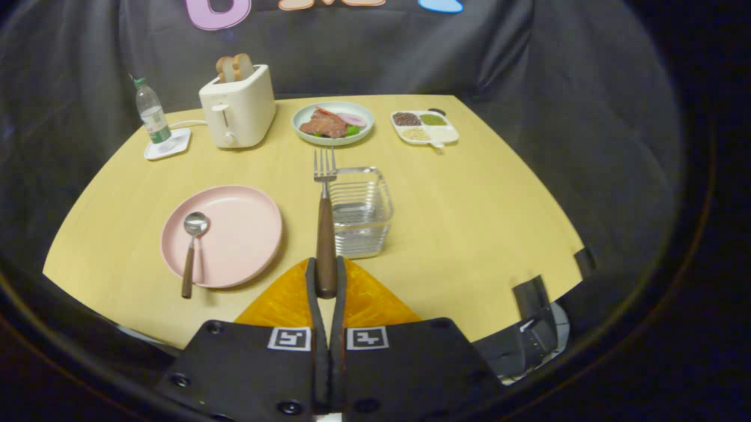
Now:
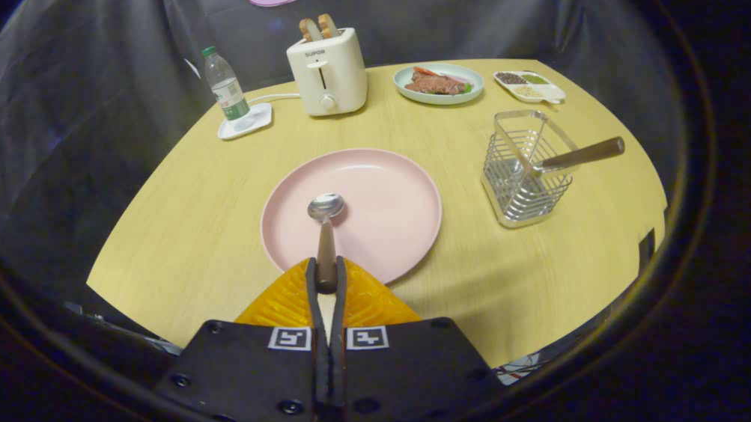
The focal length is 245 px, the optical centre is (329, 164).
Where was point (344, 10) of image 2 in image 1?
[276, 38]
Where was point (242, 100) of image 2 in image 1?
[165, 127]
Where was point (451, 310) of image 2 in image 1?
hidden
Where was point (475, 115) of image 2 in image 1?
[353, 156]
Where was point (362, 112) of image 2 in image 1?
[259, 147]
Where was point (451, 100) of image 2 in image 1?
[333, 142]
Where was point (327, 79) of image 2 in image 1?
[229, 119]
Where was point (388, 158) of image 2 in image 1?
[257, 194]
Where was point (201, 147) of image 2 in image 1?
[130, 164]
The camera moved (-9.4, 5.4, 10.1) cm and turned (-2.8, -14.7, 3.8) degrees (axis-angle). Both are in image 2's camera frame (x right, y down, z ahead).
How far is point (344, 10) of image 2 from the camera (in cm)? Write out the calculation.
In image 1: (276, 38)
Lens distortion: too large to triangulate
Estimated depth: about 63.8 cm
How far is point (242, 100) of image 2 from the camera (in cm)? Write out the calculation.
In image 1: (165, 127)
Lens distortion: too large to triangulate
Estimated depth: about 53.8 cm
